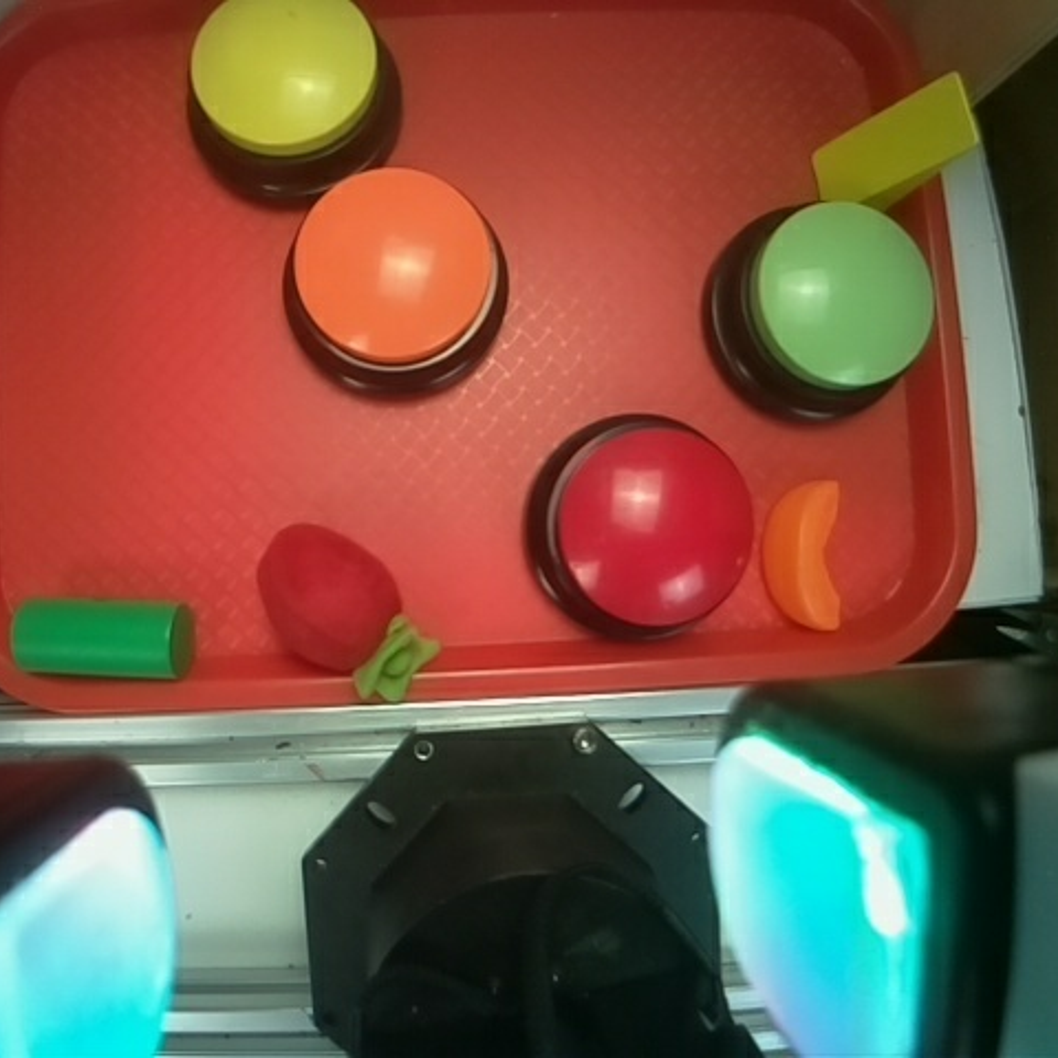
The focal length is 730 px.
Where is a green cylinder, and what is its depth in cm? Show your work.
Location: (104, 638)
Endpoints: (11, 636), (192, 642)
Apparent span = √((192 - 11)² + (642 - 636)²) = 181 px
Real span ≈ 6.9 cm
Distance from the camera = focal length × real span / apparent span = 730 × 6.9 / 181 = 27.8 cm
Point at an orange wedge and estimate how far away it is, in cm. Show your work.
Location: (803, 558)
Endpoints: (800, 486), (803, 627)
Apparent span = √((803 - 800)² + (627 - 486)²) = 141 px
Real span ≈ 5.6 cm
Distance from the camera = focal length × real span / apparent span = 730 × 5.6 / 141 = 29.0 cm
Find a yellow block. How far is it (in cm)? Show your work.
Location: (898, 139)
Endpoints: (820, 197), (971, 107)
Apparent span = √((971 - 820)² + (197 - 107)²) = 176 px
Real span ≈ 6.4 cm
Distance from the camera = focal length × real span / apparent span = 730 × 6.4 / 176 = 26.5 cm
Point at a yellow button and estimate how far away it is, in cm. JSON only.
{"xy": [283, 73], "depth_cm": 26.6}
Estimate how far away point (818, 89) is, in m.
0.297
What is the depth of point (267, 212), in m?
0.298
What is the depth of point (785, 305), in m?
0.261
